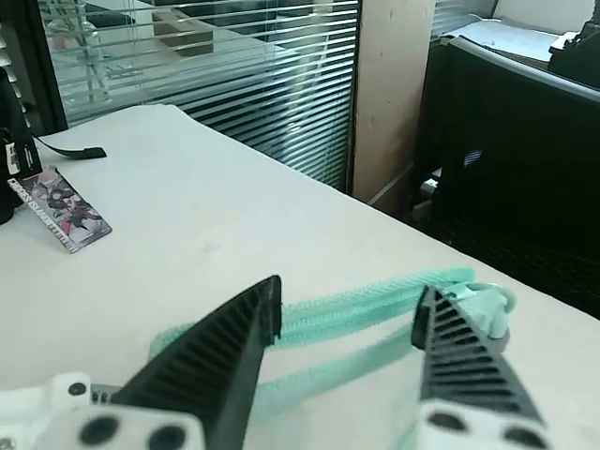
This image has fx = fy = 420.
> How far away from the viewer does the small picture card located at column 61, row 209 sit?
437 mm
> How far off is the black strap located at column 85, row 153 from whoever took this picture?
537 mm
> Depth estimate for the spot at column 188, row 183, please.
532 mm
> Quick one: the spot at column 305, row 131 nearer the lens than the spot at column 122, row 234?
nope
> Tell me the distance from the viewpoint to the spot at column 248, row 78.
982 mm
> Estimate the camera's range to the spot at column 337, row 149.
1396 mm
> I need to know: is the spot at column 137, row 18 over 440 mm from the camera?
yep
